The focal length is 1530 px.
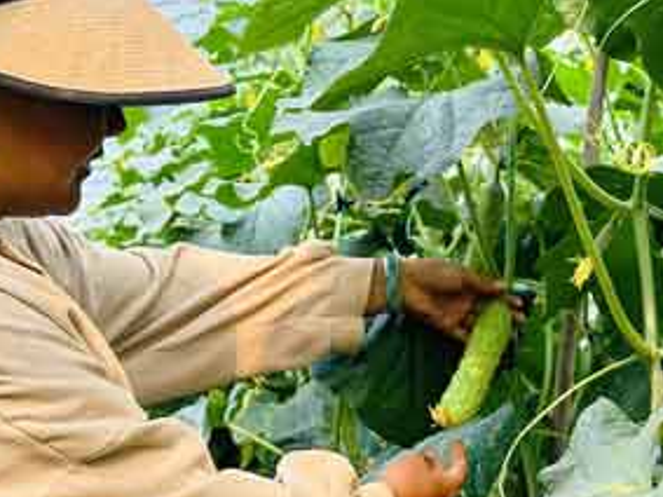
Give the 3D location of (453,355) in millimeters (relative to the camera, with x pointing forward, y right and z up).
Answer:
(1465, 117, -102)

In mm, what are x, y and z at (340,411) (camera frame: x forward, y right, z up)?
(1649, 11, -173)

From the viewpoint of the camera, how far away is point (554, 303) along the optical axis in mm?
1197

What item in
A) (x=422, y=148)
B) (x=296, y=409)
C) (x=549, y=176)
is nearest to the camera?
(x=422, y=148)

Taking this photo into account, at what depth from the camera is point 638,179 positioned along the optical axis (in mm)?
1047

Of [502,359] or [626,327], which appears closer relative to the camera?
[626,327]

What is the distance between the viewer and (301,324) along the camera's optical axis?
1.49 metres

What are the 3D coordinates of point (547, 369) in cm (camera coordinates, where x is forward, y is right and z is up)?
(124, 17, -10)

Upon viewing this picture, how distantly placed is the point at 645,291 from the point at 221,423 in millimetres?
1011

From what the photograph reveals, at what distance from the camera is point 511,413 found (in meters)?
1.30

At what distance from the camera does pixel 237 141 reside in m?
2.22

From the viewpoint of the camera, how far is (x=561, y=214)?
1307 mm

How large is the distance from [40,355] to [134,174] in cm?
242

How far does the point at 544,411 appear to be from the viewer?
1.09m

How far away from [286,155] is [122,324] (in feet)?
0.81

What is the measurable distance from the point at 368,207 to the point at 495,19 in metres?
0.50

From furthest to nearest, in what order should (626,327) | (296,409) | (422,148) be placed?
1. (296,409)
2. (422,148)
3. (626,327)

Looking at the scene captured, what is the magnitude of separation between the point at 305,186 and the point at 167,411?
53cm

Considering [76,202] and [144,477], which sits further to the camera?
[76,202]

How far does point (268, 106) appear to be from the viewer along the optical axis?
2028 millimetres

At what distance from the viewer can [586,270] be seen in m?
1.01

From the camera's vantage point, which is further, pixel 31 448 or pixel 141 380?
pixel 141 380

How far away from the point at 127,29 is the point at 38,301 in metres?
0.22
